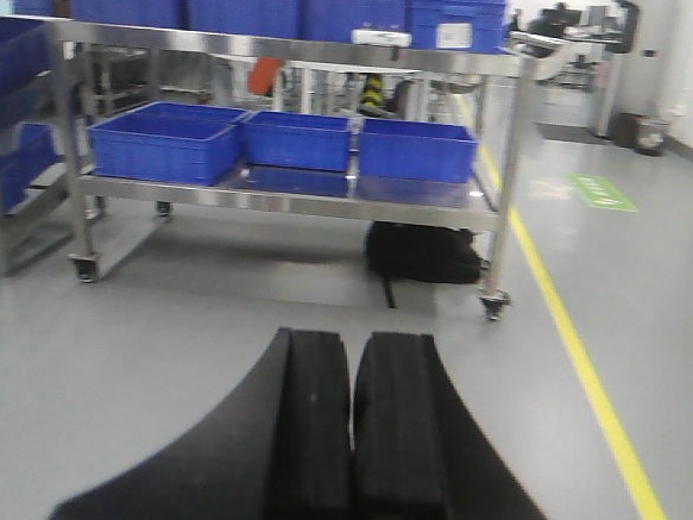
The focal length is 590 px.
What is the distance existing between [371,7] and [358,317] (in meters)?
0.996

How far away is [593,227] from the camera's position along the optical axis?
9.934ft

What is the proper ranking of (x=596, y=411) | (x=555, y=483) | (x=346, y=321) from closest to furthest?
(x=555, y=483)
(x=596, y=411)
(x=346, y=321)

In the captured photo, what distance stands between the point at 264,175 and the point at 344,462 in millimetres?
2139

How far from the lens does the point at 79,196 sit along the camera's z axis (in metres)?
2.008

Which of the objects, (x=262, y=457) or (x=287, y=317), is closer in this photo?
(x=262, y=457)

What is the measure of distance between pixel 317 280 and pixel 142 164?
2.496 ft

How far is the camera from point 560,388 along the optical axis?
171.6 centimetres

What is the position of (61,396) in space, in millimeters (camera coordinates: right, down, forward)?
(-738, 354, 1535)

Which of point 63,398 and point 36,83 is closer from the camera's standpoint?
point 63,398

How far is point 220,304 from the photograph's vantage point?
2.044 metres

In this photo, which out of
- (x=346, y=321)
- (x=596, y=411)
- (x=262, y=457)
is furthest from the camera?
(x=346, y=321)

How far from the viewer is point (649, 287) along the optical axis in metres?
2.402

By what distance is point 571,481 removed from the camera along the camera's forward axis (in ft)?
4.533

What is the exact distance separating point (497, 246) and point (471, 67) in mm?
579

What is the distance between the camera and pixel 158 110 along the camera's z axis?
2453mm

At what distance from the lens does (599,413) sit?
162.1 centimetres

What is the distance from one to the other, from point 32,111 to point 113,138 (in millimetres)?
468

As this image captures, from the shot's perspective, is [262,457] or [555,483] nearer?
[262,457]

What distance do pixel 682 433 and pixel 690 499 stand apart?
0.821ft

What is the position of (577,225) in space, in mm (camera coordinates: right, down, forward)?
(1185, -179, 3056)

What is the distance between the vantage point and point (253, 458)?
0.246ft

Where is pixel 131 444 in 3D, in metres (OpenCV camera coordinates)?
(-0.503, 0.430, 1.390)
